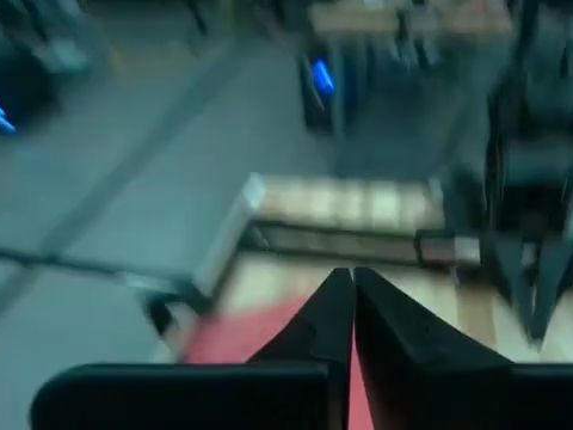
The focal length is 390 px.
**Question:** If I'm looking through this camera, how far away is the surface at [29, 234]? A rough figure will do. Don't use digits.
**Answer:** two hundred ten centimetres

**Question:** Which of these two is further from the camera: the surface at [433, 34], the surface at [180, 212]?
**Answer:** the surface at [180, 212]

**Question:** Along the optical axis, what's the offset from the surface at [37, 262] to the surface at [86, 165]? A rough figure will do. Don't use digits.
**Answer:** sixty centimetres

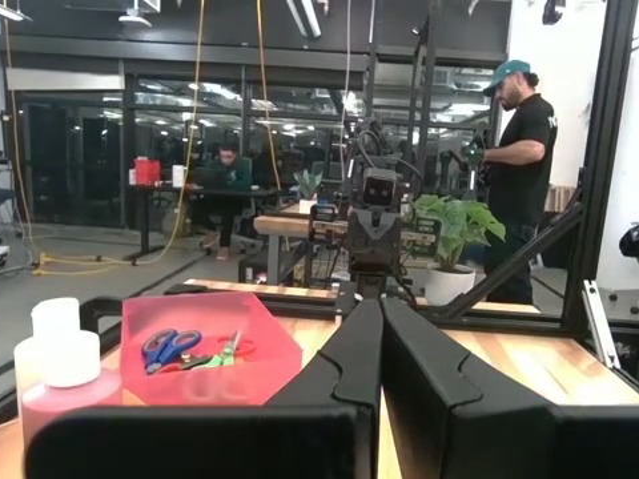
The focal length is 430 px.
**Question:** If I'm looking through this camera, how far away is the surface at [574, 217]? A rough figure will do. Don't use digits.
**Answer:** seventy centimetres

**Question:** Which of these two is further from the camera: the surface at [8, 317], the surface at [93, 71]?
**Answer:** the surface at [93, 71]

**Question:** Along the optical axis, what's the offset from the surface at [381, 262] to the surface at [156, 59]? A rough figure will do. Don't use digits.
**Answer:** three hundred seventy-seven centimetres

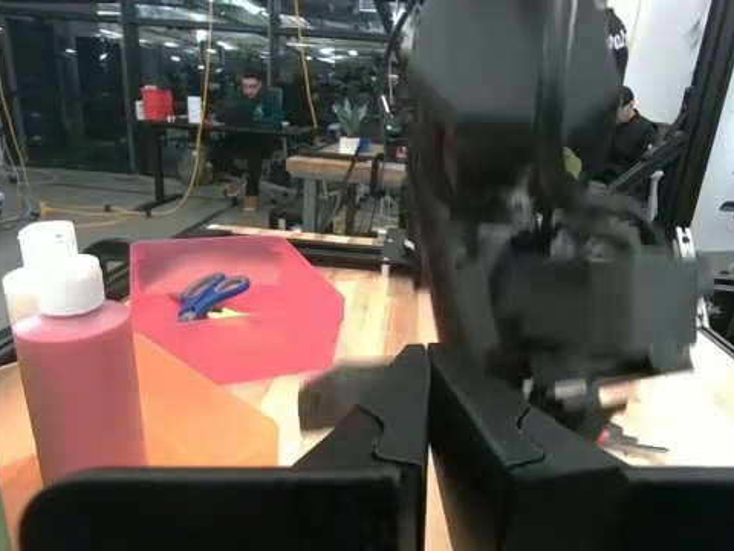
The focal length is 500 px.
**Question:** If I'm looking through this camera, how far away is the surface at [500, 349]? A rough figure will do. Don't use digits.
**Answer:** nineteen centimetres

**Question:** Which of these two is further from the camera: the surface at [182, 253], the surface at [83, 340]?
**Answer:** the surface at [182, 253]

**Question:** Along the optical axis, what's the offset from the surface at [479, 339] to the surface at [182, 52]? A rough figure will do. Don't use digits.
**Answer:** three hundred eighty-eight centimetres

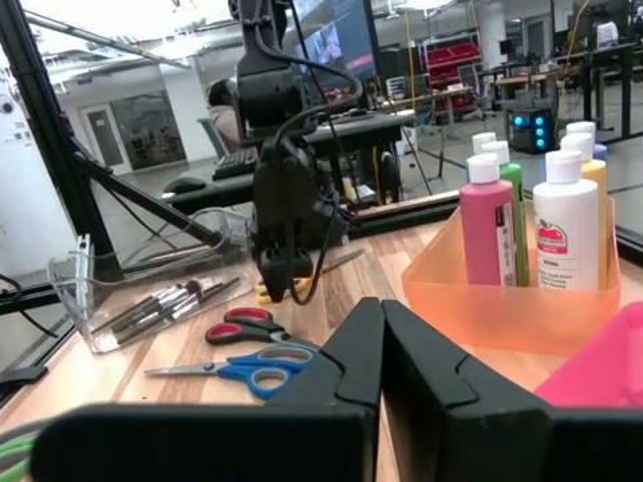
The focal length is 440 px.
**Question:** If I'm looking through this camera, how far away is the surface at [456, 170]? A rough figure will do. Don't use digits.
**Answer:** four hundred seventeen centimetres

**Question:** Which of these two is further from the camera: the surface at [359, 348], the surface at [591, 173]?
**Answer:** the surface at [591, 173]

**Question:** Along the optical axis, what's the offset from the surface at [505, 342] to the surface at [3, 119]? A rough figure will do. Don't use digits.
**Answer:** three hundred two centimetres

